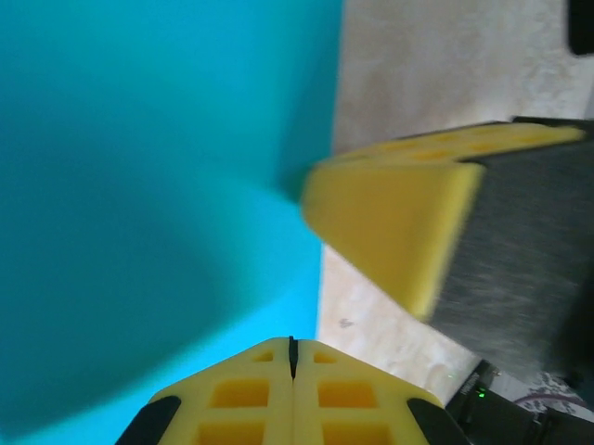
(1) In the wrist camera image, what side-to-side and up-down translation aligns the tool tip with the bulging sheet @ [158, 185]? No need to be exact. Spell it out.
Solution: Thirty-two millimetres left and forty-three millimetres up
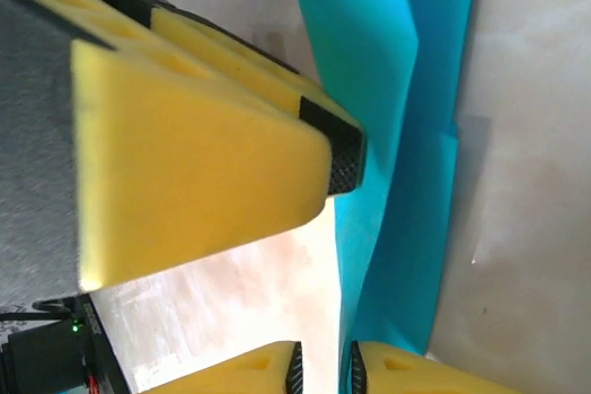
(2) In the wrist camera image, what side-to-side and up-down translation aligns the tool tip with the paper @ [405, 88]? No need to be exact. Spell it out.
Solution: Sixteen millimetres right and fifty-three millimetres up
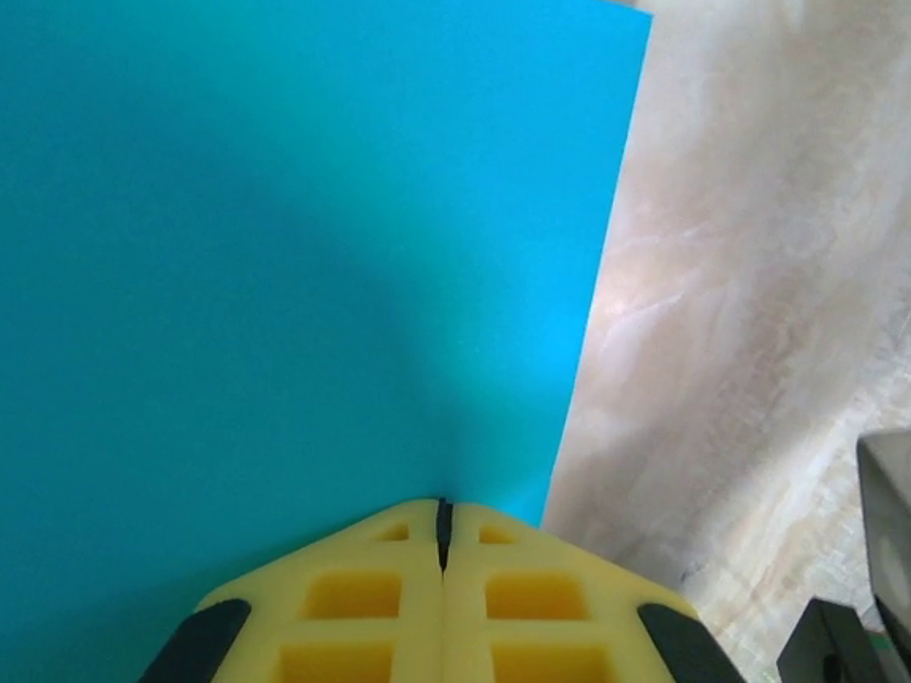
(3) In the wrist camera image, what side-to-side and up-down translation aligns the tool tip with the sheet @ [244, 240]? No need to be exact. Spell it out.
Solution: Nineteen millimetres left and fifty-two millimetres up
